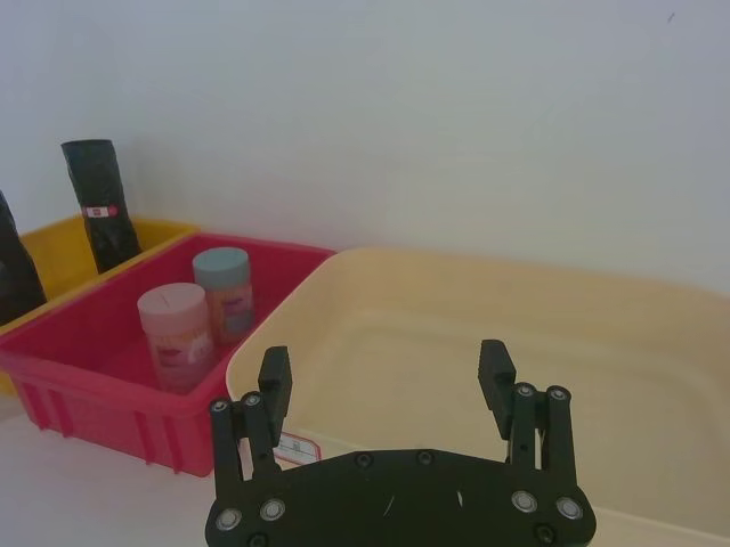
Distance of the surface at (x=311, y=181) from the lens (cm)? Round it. I'd estimate 46 centimeters.
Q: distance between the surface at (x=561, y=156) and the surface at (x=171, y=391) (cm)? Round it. Somewhere around 37 centimeters.
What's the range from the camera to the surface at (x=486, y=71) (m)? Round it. I'd estimate 0.36 meters.
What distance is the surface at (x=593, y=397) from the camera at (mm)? 354 millimeters, roughly.
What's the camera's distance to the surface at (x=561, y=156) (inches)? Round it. Around 15 inches.
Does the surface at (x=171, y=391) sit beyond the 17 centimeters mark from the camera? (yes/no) yes
